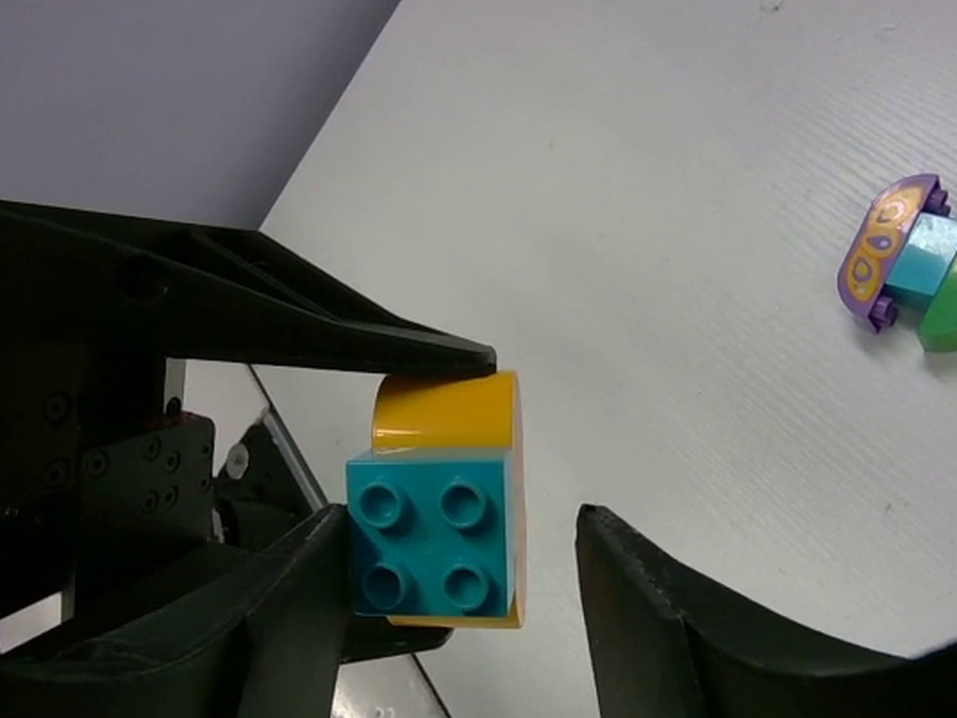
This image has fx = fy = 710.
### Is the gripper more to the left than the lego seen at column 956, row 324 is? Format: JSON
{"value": true}

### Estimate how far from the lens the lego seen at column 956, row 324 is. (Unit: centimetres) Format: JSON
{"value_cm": 27.2}

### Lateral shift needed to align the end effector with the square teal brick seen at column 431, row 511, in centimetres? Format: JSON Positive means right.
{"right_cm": -0.6}

